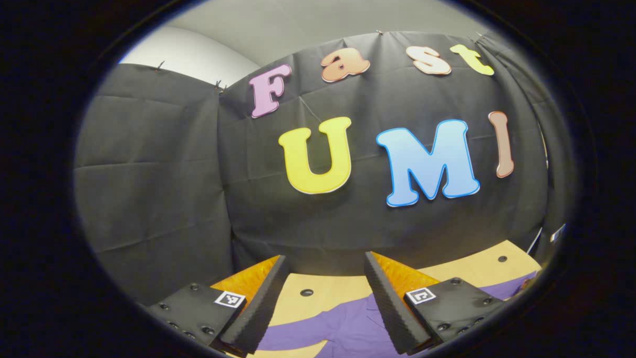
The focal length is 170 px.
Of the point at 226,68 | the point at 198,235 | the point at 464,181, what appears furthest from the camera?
the point at 226,68

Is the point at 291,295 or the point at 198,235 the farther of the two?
the point at 198,235

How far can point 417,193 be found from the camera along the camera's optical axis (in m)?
0.57

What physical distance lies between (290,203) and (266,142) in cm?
41.1

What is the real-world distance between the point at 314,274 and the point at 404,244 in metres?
0.49

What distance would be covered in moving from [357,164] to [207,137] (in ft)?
3.56

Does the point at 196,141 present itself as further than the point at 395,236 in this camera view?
Yes

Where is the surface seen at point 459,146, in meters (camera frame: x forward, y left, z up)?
(0.485, -0.569, 0.147)

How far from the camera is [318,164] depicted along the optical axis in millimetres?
773

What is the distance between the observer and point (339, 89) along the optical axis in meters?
0.74

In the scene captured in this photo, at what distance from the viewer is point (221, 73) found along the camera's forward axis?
6.115 feet

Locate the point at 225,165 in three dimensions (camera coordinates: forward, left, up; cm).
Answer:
(104.7, 65.2, 10.8)

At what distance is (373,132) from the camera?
26.11 inches

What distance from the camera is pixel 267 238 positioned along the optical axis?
883mm

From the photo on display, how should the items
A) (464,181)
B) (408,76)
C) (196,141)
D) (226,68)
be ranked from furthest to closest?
(226,68), (196,141), (408,76), (464,181)

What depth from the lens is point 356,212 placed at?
68.2cm

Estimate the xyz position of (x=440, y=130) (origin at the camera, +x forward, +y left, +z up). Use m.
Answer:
(0.517, -0.493, 0.222)

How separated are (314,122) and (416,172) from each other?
1.779 feet

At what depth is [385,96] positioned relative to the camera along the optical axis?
0.63m

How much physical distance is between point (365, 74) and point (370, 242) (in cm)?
91.2

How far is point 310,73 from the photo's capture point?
817 millimetres

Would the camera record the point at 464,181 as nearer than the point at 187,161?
Yes

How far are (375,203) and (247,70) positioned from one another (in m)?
3.43
